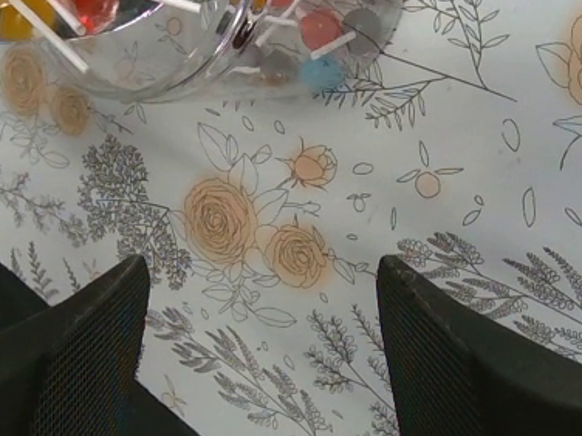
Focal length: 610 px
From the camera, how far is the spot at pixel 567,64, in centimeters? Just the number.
19.0
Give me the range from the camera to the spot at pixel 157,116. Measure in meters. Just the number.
0.279
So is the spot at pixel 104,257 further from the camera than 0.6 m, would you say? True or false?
False.
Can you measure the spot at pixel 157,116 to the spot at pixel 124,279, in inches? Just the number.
6.7
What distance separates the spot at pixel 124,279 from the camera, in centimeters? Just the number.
12.3
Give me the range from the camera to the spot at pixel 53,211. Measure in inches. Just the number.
13.0
